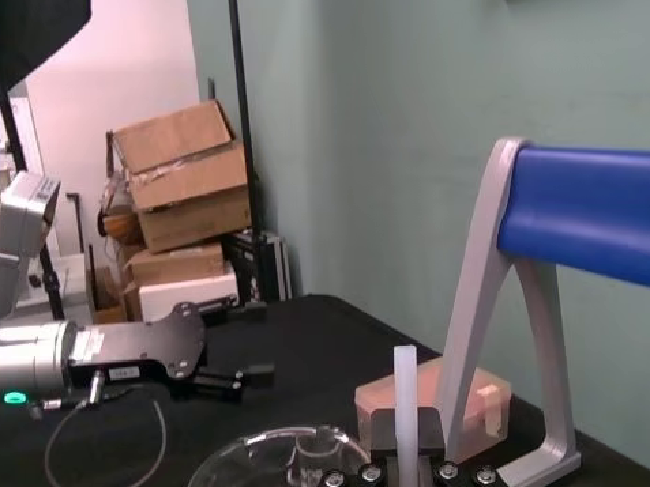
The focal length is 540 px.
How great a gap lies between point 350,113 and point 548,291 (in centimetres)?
100.2

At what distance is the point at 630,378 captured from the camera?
717mm

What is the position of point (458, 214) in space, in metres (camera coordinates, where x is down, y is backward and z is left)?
(-0.056, -0.997, -0.253)

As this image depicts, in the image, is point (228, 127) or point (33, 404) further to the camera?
point (228, 127)

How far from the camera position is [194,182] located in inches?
71.53

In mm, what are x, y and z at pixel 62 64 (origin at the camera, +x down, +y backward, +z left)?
(-778, -2400, 1133)

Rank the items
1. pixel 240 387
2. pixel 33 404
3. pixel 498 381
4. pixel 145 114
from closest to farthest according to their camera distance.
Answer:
pixel 240 387 → pixel 33 404 → pixel 498 381 → pixel 145 114

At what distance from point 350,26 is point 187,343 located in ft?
3.31

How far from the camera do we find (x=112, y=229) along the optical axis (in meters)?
2.15

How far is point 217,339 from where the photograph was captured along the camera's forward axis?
75.8cm

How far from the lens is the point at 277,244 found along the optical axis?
174.0 cm

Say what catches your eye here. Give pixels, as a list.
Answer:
- rod (404,422)

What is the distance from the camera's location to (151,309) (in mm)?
1811

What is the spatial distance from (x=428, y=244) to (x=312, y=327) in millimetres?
422

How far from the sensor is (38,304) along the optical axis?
3.807 feet

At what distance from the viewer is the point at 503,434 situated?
474mm

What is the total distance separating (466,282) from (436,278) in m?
0.76

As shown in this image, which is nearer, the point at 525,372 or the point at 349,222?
the point at 525,372
